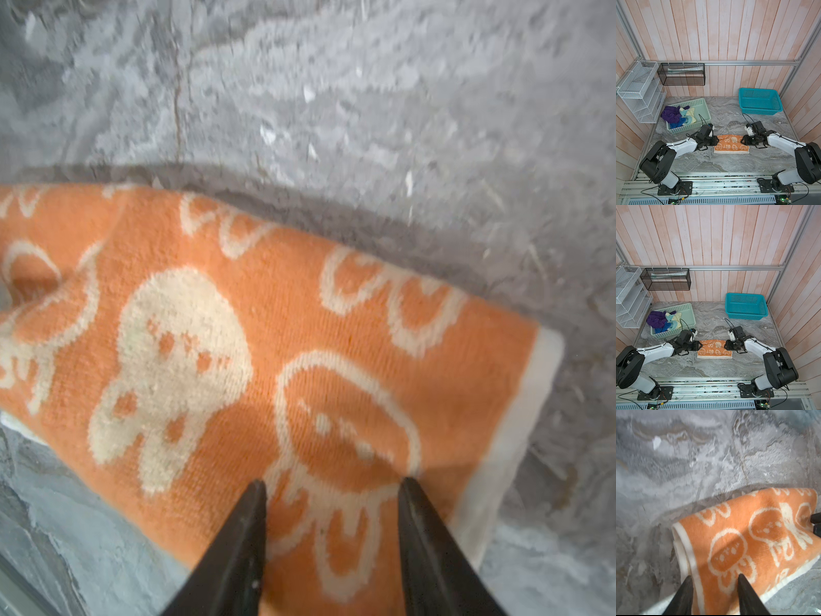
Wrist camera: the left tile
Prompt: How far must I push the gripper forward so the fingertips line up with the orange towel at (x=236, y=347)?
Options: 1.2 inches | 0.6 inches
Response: 1.2 inches

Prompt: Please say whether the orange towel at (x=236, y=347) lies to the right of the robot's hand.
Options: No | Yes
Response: No

